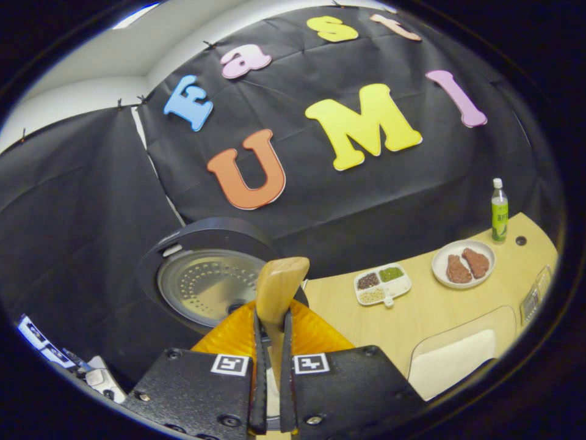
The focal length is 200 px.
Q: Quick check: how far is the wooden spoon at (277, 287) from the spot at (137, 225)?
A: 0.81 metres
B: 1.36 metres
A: A
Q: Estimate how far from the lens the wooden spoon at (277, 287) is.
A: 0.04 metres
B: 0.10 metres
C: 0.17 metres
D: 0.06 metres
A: B
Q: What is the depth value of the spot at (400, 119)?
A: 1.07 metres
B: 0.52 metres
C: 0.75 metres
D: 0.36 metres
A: B
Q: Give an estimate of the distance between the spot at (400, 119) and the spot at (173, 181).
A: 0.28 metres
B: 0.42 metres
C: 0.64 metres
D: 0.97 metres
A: D
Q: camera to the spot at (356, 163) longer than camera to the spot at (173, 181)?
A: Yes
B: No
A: B
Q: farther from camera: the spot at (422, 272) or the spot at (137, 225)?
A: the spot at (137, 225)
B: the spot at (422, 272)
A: A
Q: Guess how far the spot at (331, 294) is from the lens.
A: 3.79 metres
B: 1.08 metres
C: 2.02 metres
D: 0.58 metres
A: D
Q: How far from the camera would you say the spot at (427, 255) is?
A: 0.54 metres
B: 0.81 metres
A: A
